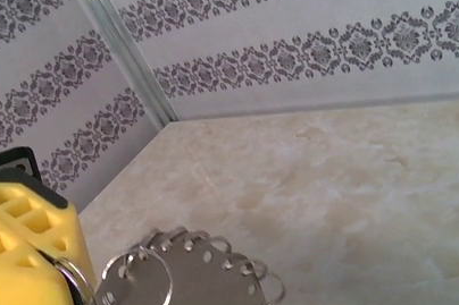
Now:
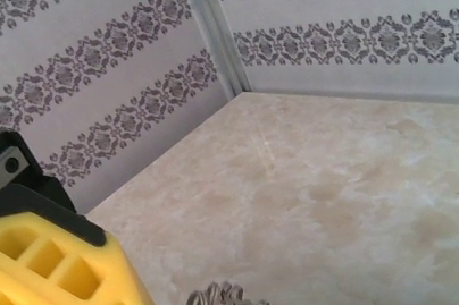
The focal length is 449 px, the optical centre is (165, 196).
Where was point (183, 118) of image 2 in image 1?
[117, 154]
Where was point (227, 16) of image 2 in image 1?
[145, 55]
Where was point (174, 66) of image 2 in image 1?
[102, 106]
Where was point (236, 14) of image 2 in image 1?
[152, 52]
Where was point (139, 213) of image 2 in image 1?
hidden
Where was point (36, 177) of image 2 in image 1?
moved
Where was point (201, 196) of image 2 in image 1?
[142, 223]
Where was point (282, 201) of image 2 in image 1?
[214, 215]
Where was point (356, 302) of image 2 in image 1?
[285, 293]
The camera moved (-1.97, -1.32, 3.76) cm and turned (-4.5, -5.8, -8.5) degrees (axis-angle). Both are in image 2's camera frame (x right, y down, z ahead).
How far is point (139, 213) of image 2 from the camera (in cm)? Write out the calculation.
Match in image 1: hidden, so can't triangulate
Depth ≈ 68.4 cm
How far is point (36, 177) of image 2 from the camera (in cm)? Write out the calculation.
Match in image 1: it moved, so can't triangulate
Depth ≈ 17.6 cm
